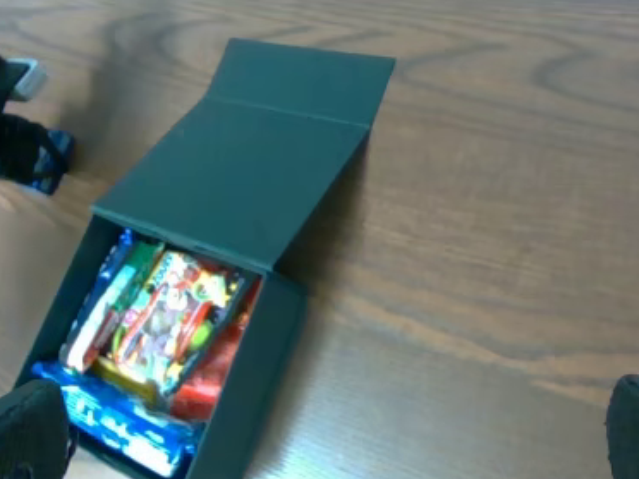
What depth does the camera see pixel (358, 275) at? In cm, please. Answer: 48.8 cm
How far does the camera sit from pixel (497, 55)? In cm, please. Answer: 50.4 cm
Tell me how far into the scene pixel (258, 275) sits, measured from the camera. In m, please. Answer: 0.461 m
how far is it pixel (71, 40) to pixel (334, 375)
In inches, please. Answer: 22.2 in
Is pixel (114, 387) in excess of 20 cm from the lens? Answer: yes
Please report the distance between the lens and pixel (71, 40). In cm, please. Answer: 72.2 cm
